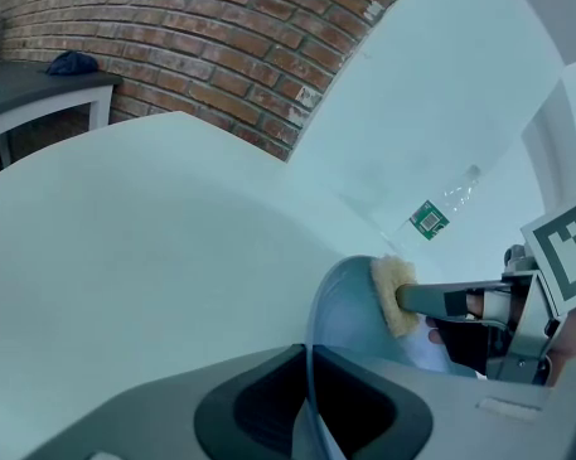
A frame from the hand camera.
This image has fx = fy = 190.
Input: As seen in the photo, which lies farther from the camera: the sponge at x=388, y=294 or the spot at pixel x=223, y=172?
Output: The more distant is the spot at pixel x=223, y=172.
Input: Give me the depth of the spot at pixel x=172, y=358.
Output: Roughly 8.2 centimetres from the viewpoint.
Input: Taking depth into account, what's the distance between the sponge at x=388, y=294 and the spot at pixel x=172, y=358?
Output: Looks like 18.7 centimetres.
